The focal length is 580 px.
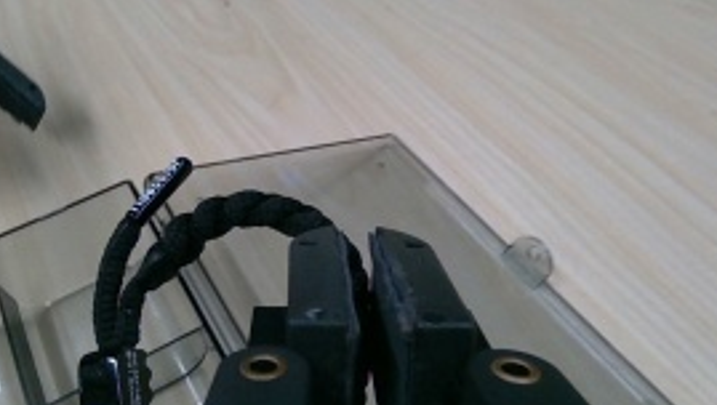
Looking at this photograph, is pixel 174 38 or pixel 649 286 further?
pixel 174 38

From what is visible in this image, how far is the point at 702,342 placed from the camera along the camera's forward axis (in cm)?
22.3

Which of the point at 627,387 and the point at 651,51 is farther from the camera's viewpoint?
the point at 651,51

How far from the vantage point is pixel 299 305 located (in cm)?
7.6

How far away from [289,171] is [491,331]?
11.8cm

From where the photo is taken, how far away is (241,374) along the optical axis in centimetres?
6.6

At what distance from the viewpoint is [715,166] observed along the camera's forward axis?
28.3 cm

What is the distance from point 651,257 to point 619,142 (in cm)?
6.8

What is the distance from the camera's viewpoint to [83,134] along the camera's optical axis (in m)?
0.29

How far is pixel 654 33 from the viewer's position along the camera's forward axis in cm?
35.2

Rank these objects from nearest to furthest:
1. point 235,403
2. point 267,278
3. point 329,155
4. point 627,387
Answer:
point 235,403
point 627,387
point 267,278
point 329,155

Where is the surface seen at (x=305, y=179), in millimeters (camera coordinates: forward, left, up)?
(274, 26, 11)

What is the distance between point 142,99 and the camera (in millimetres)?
312

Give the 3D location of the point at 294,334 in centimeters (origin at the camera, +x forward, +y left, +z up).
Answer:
(7.2, 0.8, -1.7)

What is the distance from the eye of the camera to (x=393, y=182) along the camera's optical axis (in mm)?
274

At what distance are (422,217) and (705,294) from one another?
0.368ft

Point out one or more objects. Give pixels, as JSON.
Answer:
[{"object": "cord", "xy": [187, 233]}, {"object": "lid", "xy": [478, 299]}]

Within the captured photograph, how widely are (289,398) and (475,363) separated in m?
0.02
